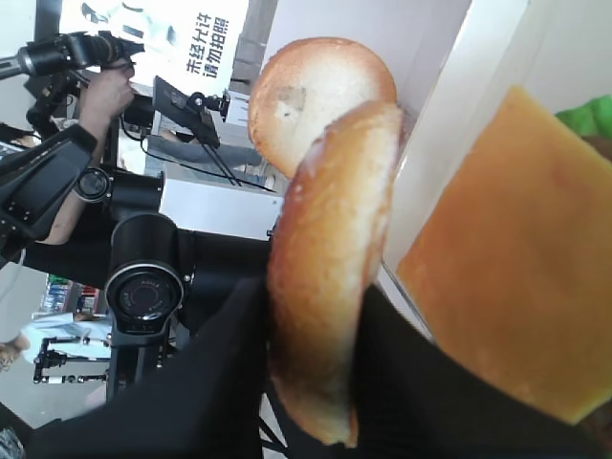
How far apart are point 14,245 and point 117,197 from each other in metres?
0.624

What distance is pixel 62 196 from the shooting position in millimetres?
368

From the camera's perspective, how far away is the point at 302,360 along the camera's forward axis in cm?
10.5

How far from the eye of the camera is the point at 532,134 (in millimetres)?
143

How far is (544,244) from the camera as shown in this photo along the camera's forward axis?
140mm

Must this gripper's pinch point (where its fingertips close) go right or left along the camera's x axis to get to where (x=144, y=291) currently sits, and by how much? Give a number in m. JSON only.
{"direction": "left", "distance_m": 0.136}

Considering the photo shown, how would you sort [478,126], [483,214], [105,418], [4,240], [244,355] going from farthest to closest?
[4,240] → [478,126] → [483,214] → [244,355] → [105,418]

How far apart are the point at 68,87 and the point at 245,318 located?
165.9cm

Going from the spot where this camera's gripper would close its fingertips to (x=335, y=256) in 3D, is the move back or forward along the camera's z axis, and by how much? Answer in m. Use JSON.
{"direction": "back", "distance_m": 0.028}

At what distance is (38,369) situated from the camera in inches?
126.28

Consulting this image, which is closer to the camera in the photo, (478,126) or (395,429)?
(395,429)

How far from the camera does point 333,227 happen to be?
9.4cm

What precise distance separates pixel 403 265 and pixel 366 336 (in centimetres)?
11.1

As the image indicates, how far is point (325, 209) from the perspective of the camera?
0.096 metres

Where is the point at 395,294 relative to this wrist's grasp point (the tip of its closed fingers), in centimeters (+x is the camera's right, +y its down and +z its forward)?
(4.9, 1.9, 13.9)

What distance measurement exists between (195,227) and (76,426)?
0.949 meters

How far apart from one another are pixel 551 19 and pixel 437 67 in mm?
62

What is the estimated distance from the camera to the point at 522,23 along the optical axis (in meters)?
0.221

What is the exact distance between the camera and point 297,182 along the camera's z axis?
0.348ft

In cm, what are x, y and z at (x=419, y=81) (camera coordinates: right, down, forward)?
(6.2, -7.5, 26.4)

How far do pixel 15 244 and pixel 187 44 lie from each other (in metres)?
3.071

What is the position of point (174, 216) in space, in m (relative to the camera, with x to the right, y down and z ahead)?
(-0.277, 0.003, 0.966)

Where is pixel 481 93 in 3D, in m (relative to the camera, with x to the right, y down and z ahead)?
(0.088, -0.062, 0.240)

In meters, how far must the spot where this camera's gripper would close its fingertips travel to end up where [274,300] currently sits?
0.018

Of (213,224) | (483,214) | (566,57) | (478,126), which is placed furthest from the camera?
(213,224)

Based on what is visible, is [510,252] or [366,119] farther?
[510,252]

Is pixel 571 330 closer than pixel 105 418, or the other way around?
pixel 105 418
